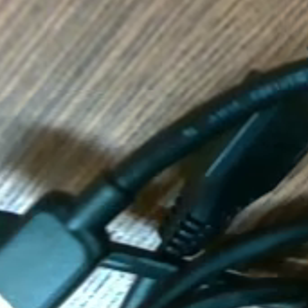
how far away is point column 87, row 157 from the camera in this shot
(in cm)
about 14.1 cm
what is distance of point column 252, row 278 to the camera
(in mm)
about 123 mm
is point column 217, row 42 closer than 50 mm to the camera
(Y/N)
N
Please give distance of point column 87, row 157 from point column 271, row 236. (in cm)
about 4.7 cm
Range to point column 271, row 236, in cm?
about 11.8 cm
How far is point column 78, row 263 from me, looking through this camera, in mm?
about 105 mm
